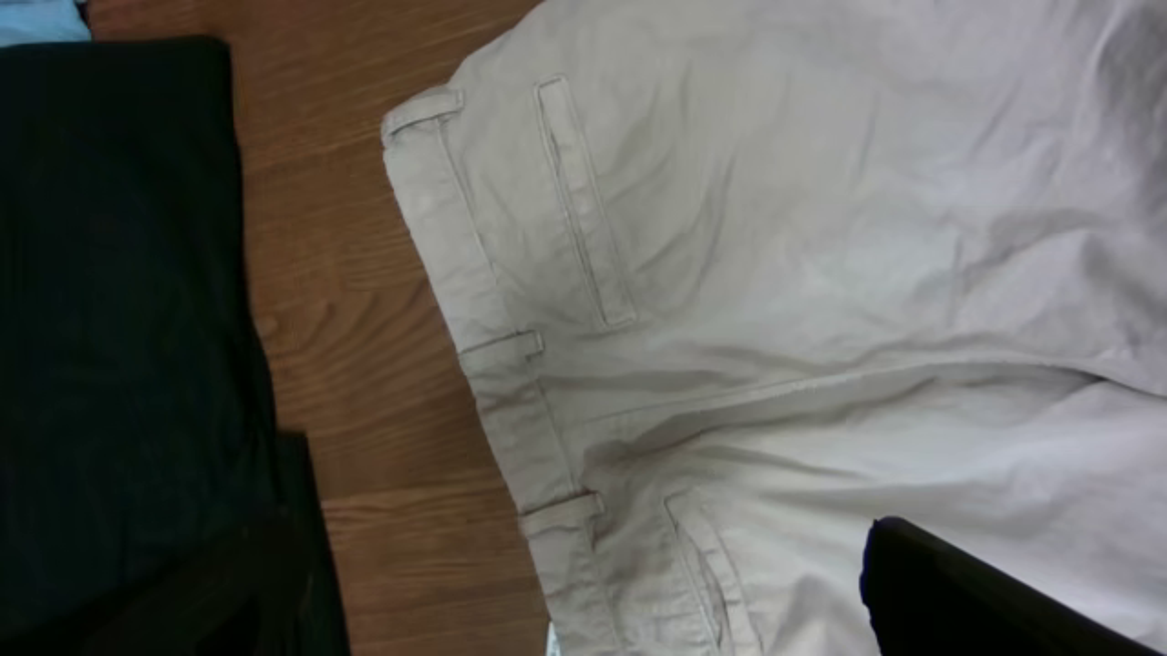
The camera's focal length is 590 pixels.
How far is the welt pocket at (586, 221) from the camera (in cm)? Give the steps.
Physical size ≈ 14.8 cm
Endpoints: (546, 81), (616, 324)
Size in the image = √((616 - 546)² + (324 - 81)²) = 253 px
Depth = focal length × physical size / size in the image = 590 × 14.8 / 253 = 34.5 cm
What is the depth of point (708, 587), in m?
0.357
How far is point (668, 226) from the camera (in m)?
0.343
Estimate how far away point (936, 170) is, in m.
0.324
